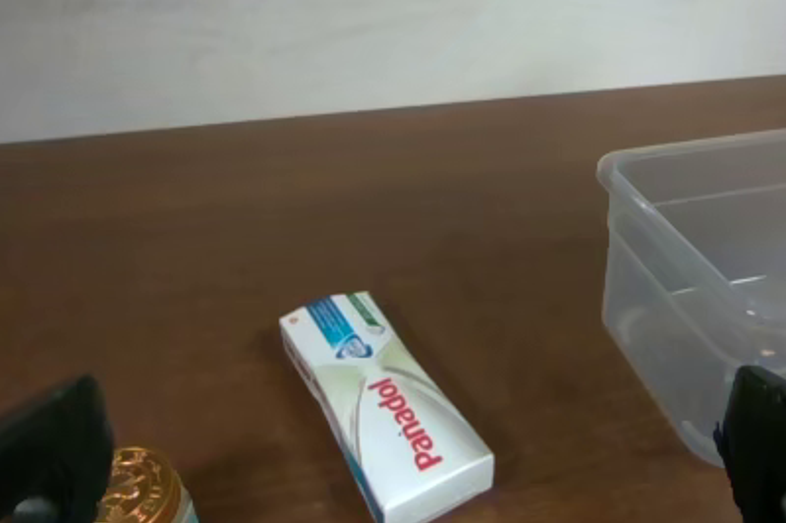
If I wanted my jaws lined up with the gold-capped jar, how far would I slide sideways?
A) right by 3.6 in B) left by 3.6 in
B
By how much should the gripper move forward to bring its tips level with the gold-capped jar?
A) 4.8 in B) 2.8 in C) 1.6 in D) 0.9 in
B
